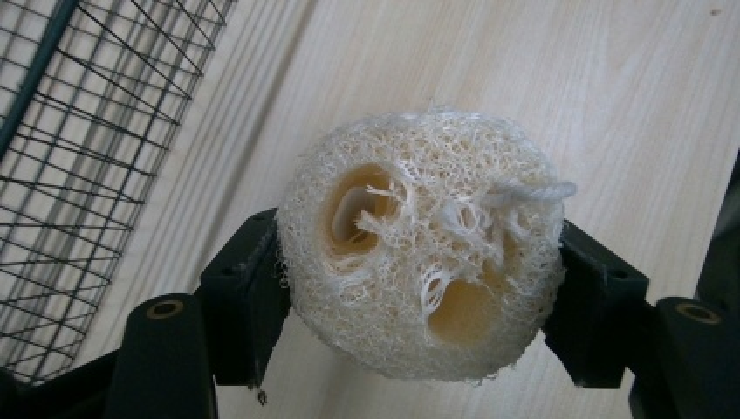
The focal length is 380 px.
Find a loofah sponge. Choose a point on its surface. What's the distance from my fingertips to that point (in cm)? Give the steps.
Where the fingertips would meet: at (402, 234), depth ~ 11.4 cm
Loofah sponge: at (419, 213), depth ~ 7.6 cm
Ahead = object depth - fingertip depth = 7.6 - 11.4 = -3.8 cm
Right of the fingertips ~ 0.0 cm
Down from the fingertips ~ -0.7 cm
Total distance = sqrt(ahead**2 + right**2 + down**2) = sqrt((-3.8)**2 + 0.0**2 + (-0.7)**2) = 3.9 cm
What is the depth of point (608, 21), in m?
0.185
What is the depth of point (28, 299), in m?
0.166
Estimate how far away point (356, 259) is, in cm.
7.9
